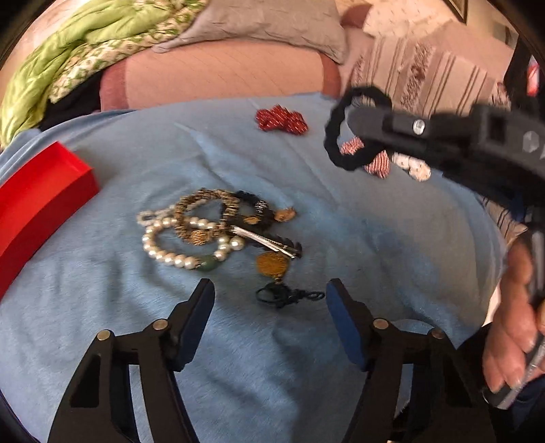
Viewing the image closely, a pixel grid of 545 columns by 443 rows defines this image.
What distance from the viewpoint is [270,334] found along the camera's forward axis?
112mm

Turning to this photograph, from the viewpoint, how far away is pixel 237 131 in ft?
1.079

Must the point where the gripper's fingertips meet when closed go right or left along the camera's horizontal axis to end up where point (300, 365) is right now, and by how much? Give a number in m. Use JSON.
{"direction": "right", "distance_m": 0.018}

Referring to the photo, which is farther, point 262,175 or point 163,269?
point 262,175

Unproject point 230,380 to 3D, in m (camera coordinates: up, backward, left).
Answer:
(-0.094, -0.102, 0.025)

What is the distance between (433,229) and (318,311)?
0.218 meters

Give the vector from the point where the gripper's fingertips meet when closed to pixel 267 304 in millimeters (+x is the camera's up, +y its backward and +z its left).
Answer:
(-18, -8, 2)

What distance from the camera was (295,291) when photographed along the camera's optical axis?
0.139 meters

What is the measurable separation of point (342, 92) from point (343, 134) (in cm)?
44.1

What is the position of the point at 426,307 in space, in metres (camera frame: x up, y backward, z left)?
(-0.072, -0.140, -0.140)

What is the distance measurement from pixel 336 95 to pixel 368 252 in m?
0.703

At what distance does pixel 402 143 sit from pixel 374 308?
12.8 cm

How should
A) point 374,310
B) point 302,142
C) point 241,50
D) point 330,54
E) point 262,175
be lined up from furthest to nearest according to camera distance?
point 330,54, point 241,50, point 302,142, point 262,175, point 374,310

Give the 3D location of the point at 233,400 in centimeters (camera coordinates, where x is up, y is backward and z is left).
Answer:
(-10.4, -9.4, 2.3)

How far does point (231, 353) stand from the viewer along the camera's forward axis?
11.2 cm

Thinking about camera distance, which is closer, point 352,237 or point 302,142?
point 352,237

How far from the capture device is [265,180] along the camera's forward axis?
0.788ft

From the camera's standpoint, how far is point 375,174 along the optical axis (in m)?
0.296

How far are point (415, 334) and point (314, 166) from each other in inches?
10.26

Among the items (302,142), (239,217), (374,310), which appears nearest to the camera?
(374,310)

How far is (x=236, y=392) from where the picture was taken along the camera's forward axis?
9.7cm

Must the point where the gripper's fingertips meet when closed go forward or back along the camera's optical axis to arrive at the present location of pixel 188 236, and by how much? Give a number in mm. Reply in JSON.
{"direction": "forward", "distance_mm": 37}

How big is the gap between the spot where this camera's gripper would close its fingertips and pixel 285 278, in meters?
0.032

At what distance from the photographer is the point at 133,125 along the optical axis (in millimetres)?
331

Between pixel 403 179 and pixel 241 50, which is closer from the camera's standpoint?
pixel 403 179

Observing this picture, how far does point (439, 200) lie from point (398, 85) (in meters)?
0.439

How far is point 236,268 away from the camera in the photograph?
0.161 metres
